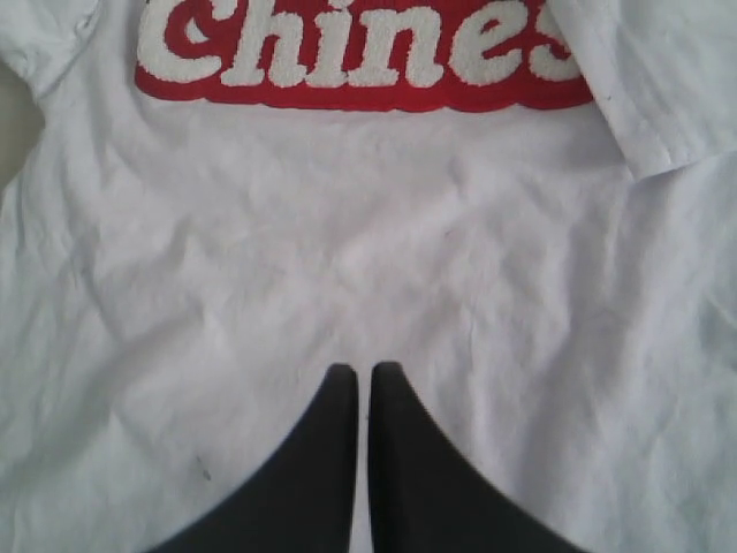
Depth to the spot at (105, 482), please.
27.3 cm.

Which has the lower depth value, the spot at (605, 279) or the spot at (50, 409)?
The spot at (605, 279).

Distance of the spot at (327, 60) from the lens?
29.7 cm.

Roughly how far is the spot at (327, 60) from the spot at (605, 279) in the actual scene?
17.5 cm.

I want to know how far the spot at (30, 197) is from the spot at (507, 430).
30.1 cm.

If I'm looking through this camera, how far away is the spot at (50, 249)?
32.7 cm.

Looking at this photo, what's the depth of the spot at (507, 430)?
21.8 cm.

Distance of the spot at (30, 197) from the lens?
34.3 cm.

